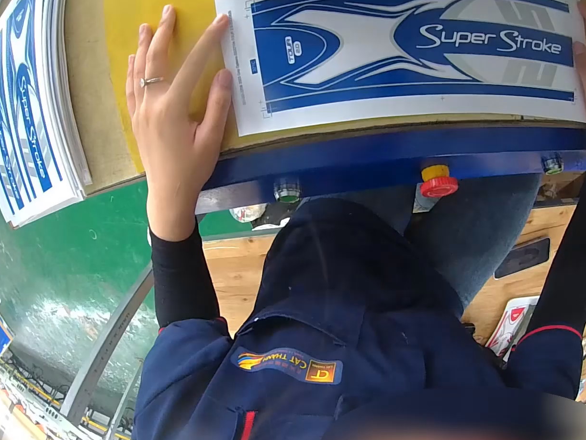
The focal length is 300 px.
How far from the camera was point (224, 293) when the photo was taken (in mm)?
707

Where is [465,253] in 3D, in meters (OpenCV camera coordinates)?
(0.284, 0.055, 0.427)

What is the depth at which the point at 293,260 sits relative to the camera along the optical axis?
0.431m

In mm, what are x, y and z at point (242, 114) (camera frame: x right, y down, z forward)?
(-42, -82, 220)

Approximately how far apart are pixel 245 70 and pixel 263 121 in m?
0.043

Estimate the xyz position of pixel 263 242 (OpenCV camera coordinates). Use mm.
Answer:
(-62, 47, 613)

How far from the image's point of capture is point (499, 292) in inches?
23.13

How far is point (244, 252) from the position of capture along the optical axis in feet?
2.071

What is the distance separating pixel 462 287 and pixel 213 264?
526mm

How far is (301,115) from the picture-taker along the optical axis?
8.47 inches

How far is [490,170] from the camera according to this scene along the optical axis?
0.283 meters

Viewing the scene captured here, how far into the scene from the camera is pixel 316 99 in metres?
0.207

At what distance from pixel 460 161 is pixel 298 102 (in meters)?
0.196

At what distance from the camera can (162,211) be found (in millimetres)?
241

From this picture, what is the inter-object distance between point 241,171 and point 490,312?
0.709 m

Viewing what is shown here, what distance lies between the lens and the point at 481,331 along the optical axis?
2.159 feet

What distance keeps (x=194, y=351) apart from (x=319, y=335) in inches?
4.33

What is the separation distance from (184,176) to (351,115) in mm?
137
